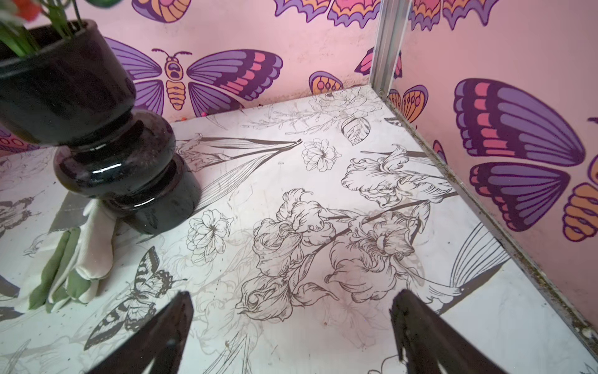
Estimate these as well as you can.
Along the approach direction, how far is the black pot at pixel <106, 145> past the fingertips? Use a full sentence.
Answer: Projected onto the approach axis, the distance from the fingertips to the black pot at pixel <106, 145> comes to 115 millimeters.
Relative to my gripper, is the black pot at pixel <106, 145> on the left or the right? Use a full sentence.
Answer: Relative to the gripper, the black pot at pixel <106, 145> is on the left.
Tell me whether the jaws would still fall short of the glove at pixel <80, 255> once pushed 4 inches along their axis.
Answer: No
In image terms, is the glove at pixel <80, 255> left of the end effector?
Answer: Yes
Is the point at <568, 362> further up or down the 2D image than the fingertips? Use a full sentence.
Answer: The point at <568, 362> is further down in the 2D image.
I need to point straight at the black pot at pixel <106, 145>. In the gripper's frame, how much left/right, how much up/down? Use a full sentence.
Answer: Aligning the claw with the black pot at pixel <106, 145> in gripper coordinates takes 166 millimeters to the left and 33 millimeters up.
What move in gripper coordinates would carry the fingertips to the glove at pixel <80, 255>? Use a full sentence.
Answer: The hand-frame displacement from the fingertips to the glove at pixel <80, 255> is 188 millimeters to the left, 47 millimeters down and 74 millimeters forward.
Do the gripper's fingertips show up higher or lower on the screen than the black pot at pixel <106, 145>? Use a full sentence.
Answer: The gripper's fingertips are lower in the picture.
